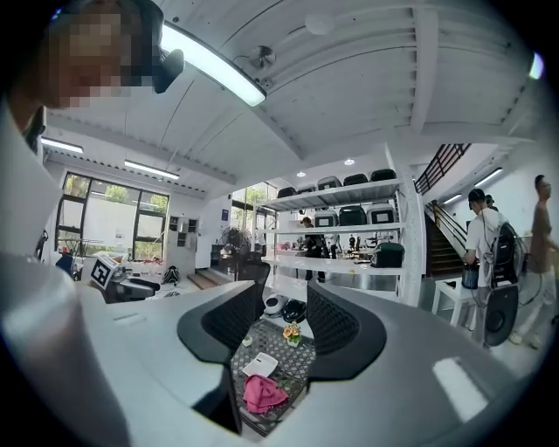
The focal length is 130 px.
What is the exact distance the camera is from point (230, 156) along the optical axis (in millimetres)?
2368

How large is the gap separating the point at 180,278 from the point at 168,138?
3.597 meters

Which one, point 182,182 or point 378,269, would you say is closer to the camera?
point 378,269

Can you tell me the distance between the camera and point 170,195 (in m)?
3.453

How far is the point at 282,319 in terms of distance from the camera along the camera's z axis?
1.553 metres

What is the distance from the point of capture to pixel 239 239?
503.0 centimetres

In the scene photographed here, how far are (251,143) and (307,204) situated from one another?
1.368m

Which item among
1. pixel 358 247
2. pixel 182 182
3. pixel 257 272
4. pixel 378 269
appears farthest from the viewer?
pixel 358 247

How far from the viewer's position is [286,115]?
1.457 metres

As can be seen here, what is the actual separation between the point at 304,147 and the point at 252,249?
187.9 cm

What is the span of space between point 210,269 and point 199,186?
275.4 cm

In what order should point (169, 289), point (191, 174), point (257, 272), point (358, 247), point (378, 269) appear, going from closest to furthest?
point (378, 269) < point (257, 272) < point (169, 289) < point (191, 174) < point (358, 247)

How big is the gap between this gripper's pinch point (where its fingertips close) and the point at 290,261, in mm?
1673

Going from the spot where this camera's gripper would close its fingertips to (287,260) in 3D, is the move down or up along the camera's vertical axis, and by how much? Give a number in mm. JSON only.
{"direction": "down", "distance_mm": 515}

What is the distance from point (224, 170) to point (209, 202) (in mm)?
2084

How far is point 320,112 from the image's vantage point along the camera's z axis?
4.504 ft

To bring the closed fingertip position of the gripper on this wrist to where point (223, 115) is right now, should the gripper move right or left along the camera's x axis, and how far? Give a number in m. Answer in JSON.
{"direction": "left", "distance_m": 0.752}

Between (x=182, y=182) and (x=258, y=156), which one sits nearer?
(x=258, y=156)

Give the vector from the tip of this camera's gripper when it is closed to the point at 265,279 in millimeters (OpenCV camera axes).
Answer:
(-176, 708, 1438)

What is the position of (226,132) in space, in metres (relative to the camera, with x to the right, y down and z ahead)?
(-0.819, -1.308, 1.715)

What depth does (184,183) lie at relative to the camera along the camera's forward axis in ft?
11.716

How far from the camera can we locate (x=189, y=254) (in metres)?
3.521

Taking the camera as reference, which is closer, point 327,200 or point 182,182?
point 327,200

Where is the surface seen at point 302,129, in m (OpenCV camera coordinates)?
(0.318, -1.292, 1.698)

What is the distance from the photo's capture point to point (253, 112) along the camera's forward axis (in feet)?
4.064

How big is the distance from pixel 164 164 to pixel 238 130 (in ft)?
6.586

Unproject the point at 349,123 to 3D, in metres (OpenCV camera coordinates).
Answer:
(0.960, -1.322, 1.481)
